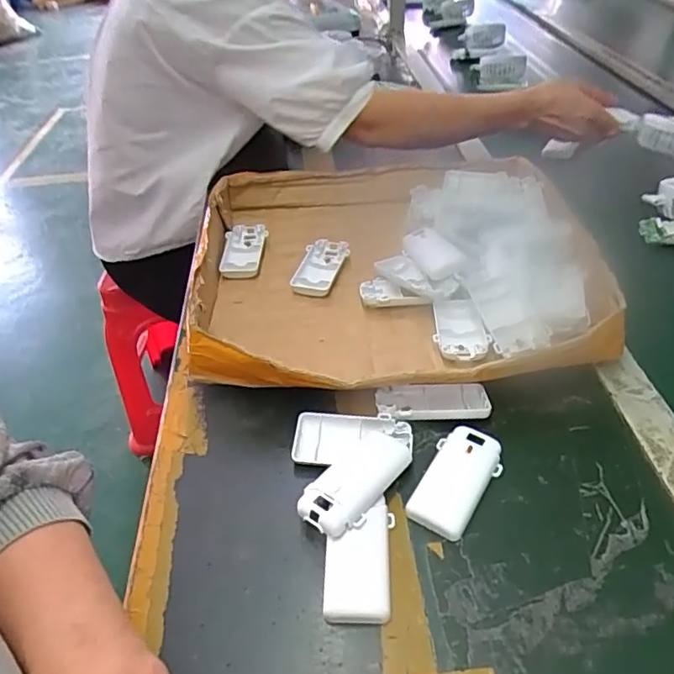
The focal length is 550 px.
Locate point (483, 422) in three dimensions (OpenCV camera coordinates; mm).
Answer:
(123, 72, 462)

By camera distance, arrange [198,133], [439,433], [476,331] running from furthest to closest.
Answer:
[198,133] → [476,331] → [439,433]

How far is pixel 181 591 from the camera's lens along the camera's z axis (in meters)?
0.376

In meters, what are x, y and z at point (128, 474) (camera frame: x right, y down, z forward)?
(-0.477, 0.314, 1.257)

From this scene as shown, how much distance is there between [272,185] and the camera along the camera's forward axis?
2.347 feet

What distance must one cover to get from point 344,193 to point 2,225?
6.274ft

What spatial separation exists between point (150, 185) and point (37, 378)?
1.024 meters

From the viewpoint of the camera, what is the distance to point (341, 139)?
29.03 inches

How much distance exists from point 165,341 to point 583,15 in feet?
5.653

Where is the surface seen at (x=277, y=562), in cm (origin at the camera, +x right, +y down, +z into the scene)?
(-4.2, 16.0, 39.0)

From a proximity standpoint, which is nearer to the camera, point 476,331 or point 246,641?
point 246,641

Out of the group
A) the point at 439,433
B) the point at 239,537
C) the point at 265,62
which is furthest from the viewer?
the point at 265,62

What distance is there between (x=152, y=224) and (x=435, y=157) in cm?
44.2

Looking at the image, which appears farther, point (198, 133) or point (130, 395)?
point (130, 395)

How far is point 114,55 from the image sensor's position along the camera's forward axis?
2.415 feet

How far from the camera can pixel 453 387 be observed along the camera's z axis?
1.599ft

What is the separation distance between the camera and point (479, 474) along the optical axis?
426mm

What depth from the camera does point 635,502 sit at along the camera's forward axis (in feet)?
1.340

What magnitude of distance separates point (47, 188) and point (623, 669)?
2374mm

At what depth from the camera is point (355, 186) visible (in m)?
0.748

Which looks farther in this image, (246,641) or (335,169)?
(335,169)

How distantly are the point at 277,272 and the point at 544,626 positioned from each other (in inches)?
17.26

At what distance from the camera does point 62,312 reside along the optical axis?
5.958ft
